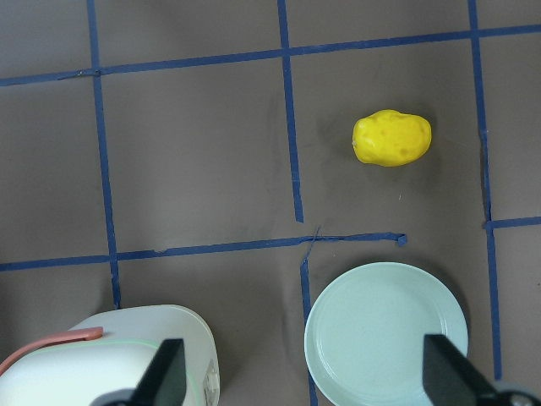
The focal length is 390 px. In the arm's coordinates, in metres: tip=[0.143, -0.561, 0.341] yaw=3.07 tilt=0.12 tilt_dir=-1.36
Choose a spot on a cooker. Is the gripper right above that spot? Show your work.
Cooker: pixel (111, 360)
Where the gripper would land: (292, 255)
Offset right in the picture ~ -0.157 m
Offset up in the picture ~ -0.068 m
Picture right, in the arm's axes = (cos(yaw), sin(yaw)) = (cos(3.07), sin(3.07)) = (-0.997, 0.072)
Picture up, in the arm's axes = (-sin(yaw), cos(yaw)) = (-0.072, -0.997)
Move = offset right * picture right + offset up * picture up = -0.157 * (-0.997, 0.072) + (-0.068) * (-0.072, -0.997) = (0.161, 0.056) m
Goal = tip + move = (0.143, -0.561) + (0.161, 0.056) = (0.304, -0.505) m
Distance to move = sqrt(0.161**2 + 0.056**2) = 0.170 m
Lined up (within 0.02 m)? 0.170 >= 0.02, so no
